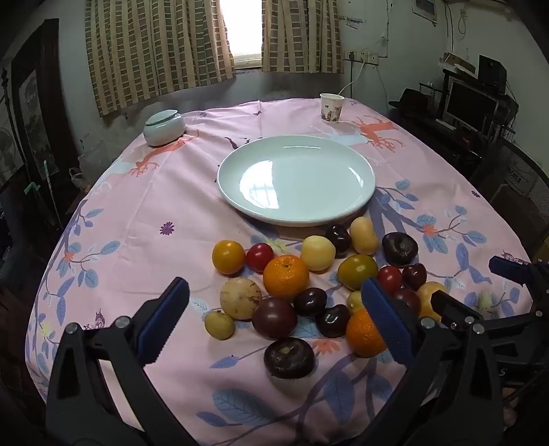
- How far does the camera sit from the spot at pixel (163, 169)?
A: 79 cm
B: 42 cm
- B
- Does the gap between the lens and the spot at pixel (435, 183) exceed 10 cm?
A: No
B: Yes
- B
- please estimate depth for the spot at pixel (239, 287)
A: 19 cm
B: 27 cm
- A
